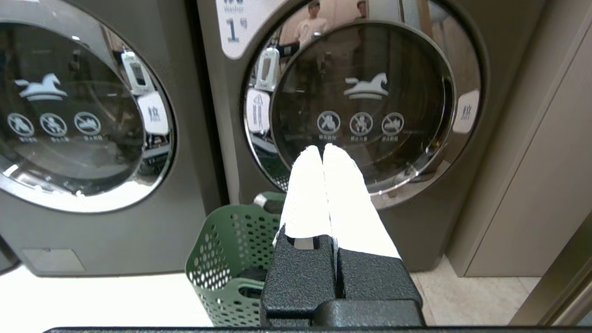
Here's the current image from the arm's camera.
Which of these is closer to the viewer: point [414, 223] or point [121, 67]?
point [121, 67]

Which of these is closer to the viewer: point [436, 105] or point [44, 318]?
point [436, 105]

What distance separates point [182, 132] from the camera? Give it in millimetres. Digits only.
725

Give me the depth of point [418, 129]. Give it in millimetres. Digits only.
710

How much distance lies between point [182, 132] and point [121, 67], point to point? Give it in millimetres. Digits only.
183

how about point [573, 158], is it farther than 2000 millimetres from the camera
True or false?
false

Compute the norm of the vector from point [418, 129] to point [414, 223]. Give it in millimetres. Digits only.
302

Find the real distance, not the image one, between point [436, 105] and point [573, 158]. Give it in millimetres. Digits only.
386

